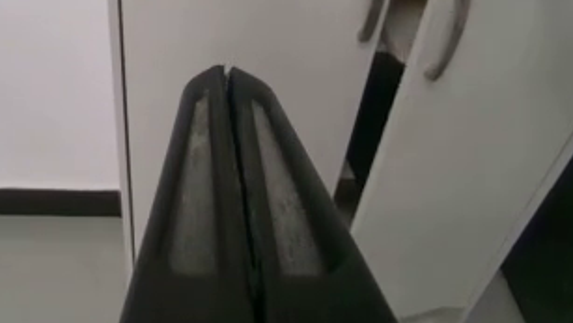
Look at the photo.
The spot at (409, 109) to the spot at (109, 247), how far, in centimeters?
roughly 75.3 centimeters
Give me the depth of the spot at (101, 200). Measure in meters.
roughly 1.260 meters
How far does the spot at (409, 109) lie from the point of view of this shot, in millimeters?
roughly 753 millimeters
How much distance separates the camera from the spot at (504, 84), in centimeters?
roughly 75.3 centimeters
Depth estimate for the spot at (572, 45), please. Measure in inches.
roughly 28.6 inches
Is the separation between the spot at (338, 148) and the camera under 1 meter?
yes
